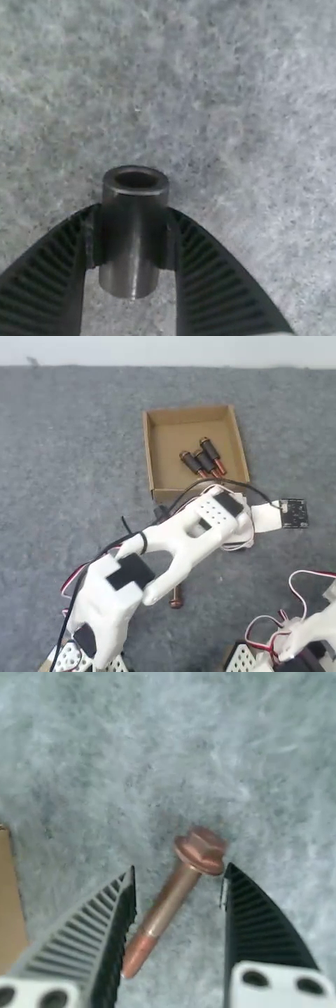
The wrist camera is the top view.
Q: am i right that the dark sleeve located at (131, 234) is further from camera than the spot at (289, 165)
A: no
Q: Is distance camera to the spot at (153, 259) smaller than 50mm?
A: no
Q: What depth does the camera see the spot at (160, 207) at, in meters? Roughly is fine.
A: 0.11m
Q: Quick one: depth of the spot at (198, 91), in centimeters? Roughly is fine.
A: 13cm
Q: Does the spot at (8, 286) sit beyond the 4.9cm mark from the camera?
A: yes
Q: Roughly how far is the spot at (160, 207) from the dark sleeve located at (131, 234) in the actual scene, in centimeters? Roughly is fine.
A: 1cm
